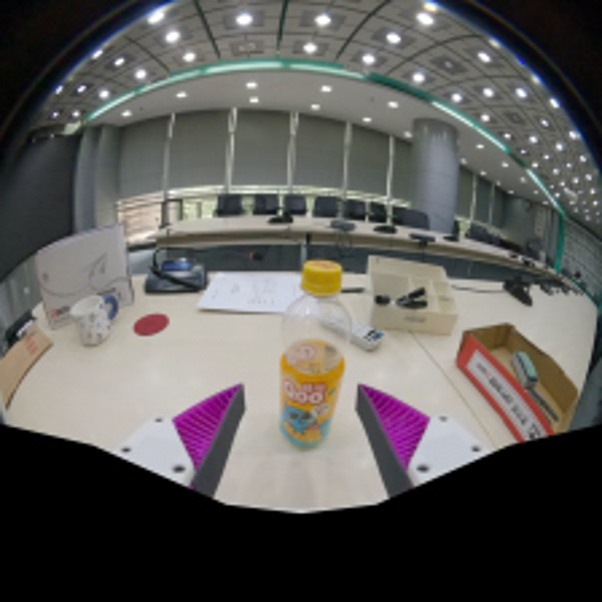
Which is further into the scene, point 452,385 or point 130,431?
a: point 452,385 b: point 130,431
a
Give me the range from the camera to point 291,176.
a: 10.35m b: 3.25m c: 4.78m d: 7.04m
c
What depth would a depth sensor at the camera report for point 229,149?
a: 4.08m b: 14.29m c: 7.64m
a
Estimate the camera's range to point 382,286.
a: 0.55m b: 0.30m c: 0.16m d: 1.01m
a
